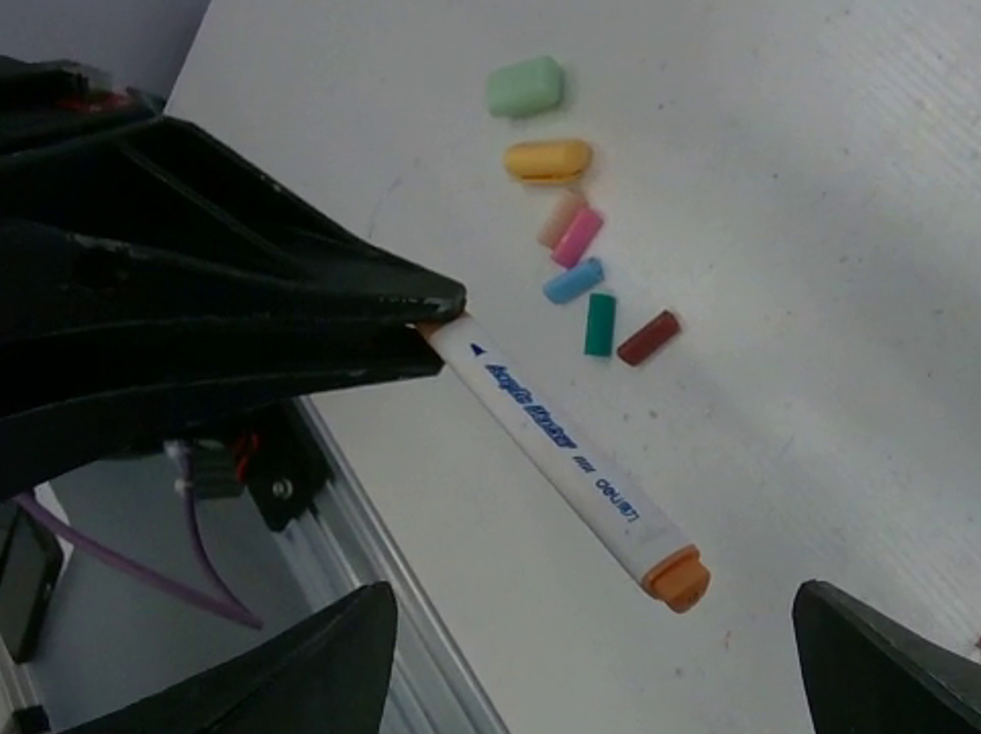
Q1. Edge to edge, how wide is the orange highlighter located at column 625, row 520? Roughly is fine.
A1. The estimated width of the orange highlighter located at column 625, row 520 is 1 cm.

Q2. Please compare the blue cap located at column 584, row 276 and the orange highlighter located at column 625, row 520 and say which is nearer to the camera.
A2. Weighing the blue cap located at column 584, row 276 against the orange highlighter located at column 625, row 520 for camera distance, the nearer is the orange highlighter.

